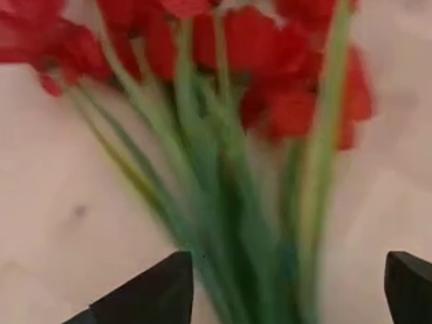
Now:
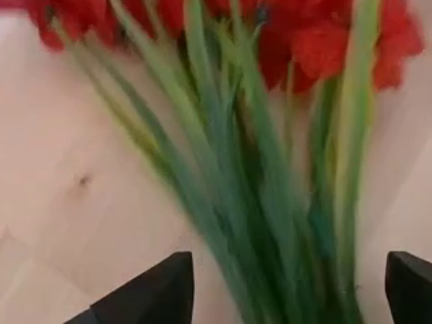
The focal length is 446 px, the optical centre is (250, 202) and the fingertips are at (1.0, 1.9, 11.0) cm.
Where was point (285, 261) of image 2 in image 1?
[261, 285]
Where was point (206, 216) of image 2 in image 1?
[193, 246]
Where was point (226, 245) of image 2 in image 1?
[211, 271]
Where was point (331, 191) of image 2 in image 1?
[297, 228]
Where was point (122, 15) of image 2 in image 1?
[116, 66]
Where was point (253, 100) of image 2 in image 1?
[236, 153]
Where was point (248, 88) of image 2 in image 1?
[233, 142]
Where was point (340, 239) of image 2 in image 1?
[305, 269]
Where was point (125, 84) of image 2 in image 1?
[116, 124]
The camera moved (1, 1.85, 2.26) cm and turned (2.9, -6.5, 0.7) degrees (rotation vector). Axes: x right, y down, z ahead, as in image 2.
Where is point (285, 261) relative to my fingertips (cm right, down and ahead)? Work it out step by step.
Match in image 1: (261, 285)
Lens distortion: small
Corrected for the turn = (261, 285) rotated by (-2.9, 6.5, -0.7) degrees = (314, 309)
Shift in y = 309 − 261 = 48 px
Pixels from centre = 309 − 202 = 107 px
Depth = (focal length × move down − pixels from centre × move ahead) ÷ shift = (446 × 1.85 − 107 × 2.26) ÷ 48 = (825.1 − 241.82) ÷ 48 = 583.28 ÷ 48 = 12.2 cm
Right of the camera = (x − centre x) × depth ÷ focal length = (285 − 250) × 12.2 ÷ 446 = 1.0 cm
Down from the camera = (y − centre y) × depth ÷ focal length = (261 − 202) × 12.2 ÷ 446 = 1.6 cm
Offset = (right, down, depth) − fingertips = (1.0, 1.6, 12.2) − (1.0, 1.9, 11.0) = (0.0, -0.3, 1.2) cm
Between the fingers? maybe
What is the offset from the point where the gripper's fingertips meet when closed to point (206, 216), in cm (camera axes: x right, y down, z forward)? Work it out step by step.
Match in image 1: (193, 246)
Lens distortion: small
Corrected for the turn = (193, 246) rotated by (-2.9, 6.5, -0.7) degrees = (244, 269)
Shift in y = 269 − 216 = 53 px
Pixels from centre = 269 − 202 = 67 px
Depth = (focal length × move down − pixels from centre × move ahead) ÷ shift = (446 × 1.85 − 67 × 2.26) ÷ 53 = (825.1 − 151.42) ÷ 53 = 673.68 ÷ 53 = 12.7 cm
Right of the camera = (x − centre x) × depth ÷ focal length = (206 − 250) × 12.7 ÷ 446 = -1.3 cm
Down from the camera = (y − centre y) × depth ÷ focal length = (216 − 202) × 12.7 ÷ 446 = 0.4 cm
Offset = (right, down, depth) − fingertips = (-1.3, 0.4, 12.7) − (1.0, 1.9, 11.0) = (-2.3, -1.5, 1.7) cm
Between the fingers? no
